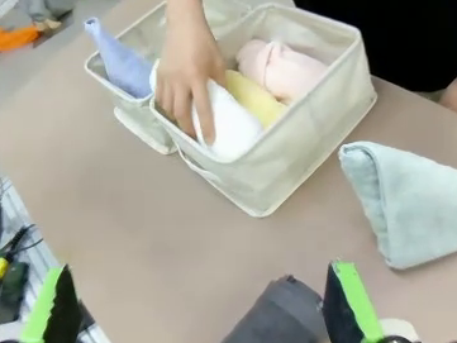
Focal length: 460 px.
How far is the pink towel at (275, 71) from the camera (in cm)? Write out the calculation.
True size: about 7.7 cm
Edge pixels: (264, 88), (290, 49)
Size in the image = sqrt((290 - 264)^2 + (88 - 49)^2) = 47 px
Depth = focal length * true size / size in the image = 460 * 7.7 / 47 = 75.4 cm
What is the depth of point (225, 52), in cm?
76.2
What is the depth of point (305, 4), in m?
0.780
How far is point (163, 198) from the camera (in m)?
0.750
